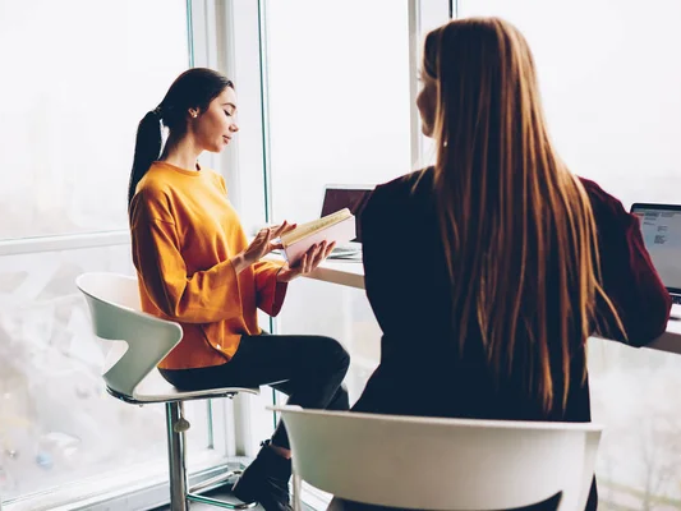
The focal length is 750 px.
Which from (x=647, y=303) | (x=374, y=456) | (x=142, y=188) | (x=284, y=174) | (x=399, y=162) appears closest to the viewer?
(x=374, y=456)

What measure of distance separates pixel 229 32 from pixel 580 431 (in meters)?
2.07

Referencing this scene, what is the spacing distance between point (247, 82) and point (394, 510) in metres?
1.89

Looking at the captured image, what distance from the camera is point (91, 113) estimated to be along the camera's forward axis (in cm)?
246

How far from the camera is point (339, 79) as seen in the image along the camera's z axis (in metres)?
2.47

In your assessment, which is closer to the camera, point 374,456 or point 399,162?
point 374,456

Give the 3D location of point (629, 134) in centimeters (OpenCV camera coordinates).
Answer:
(65, -27, 167)

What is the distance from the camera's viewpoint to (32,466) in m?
2.42

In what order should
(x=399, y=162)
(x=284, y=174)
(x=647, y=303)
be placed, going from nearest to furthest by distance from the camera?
1. (x=647, y=303)
2. (x=399, y=162)
3. (x=284, y=174)

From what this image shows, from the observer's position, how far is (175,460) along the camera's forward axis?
199cm

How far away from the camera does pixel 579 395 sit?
1093 mm

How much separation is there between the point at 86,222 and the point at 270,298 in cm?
85

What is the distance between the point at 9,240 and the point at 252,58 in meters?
1.02

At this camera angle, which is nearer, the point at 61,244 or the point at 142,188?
the point at 142,188

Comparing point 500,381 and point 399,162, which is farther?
point 399,162

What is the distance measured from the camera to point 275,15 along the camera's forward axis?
8.71ft

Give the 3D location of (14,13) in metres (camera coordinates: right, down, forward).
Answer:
(-0.98, -0.73, 2.27)

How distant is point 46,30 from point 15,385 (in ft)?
3.66

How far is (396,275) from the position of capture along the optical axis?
110 cm

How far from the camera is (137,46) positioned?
8.35 feet

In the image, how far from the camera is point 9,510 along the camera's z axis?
2.34m

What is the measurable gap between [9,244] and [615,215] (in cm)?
187

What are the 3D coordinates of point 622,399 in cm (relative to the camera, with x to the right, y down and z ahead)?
(68, 35, 180)
